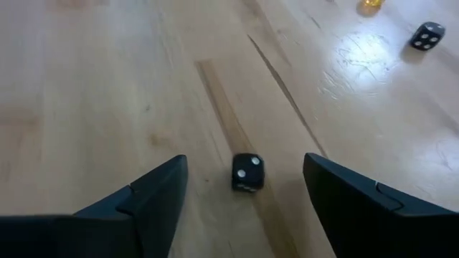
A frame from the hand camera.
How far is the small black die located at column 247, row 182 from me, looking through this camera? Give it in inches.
Approx. 4 in.
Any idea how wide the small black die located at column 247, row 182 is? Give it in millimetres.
Approx. 14 mm.
